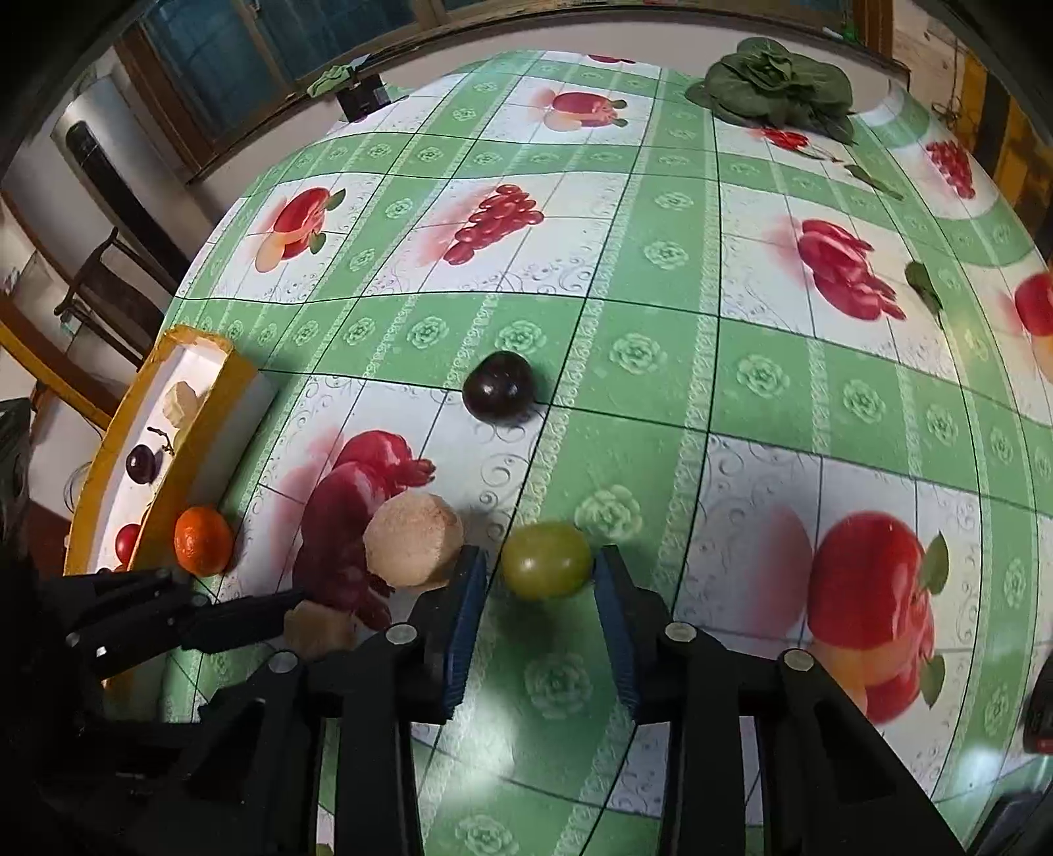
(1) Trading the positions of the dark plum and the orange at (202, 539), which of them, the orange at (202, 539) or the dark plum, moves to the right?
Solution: the orange
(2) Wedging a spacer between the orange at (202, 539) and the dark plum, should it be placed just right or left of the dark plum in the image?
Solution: left
